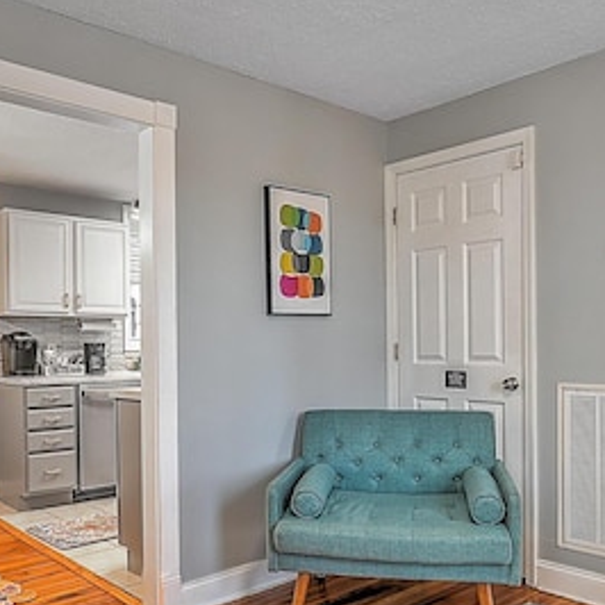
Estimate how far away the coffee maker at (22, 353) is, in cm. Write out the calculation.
Edge pixels: (20, 330), (20, 376)
True size ≈ 34.8 cm
Apparent size = 376 - 330 = 46 px
Focal length ≈ 700 px
Depth = focal length · true size / apparent size = 700 · 34.8 / 46 = 529.6 cm
